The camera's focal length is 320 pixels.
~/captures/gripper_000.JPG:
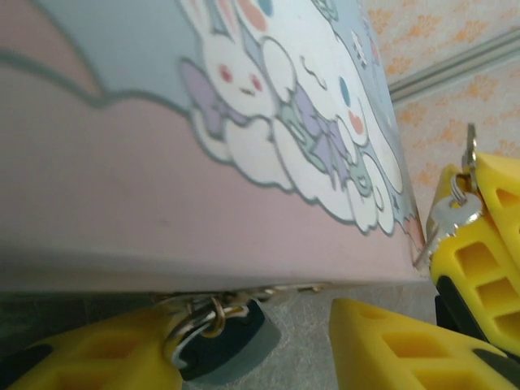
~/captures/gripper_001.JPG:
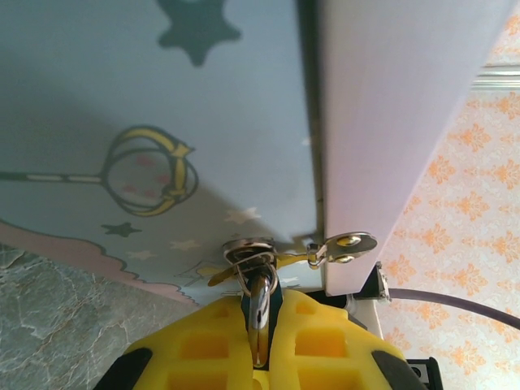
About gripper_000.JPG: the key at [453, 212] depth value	101 millimetres
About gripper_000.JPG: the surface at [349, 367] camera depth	78 millimetres
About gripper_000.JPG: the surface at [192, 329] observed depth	72 millimetres
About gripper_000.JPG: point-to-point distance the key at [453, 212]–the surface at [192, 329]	86 millimetres
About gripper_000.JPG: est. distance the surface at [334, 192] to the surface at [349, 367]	46 millimetres
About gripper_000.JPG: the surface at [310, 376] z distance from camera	166 millimetres
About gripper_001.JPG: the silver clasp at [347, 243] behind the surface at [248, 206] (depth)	21 millimetres
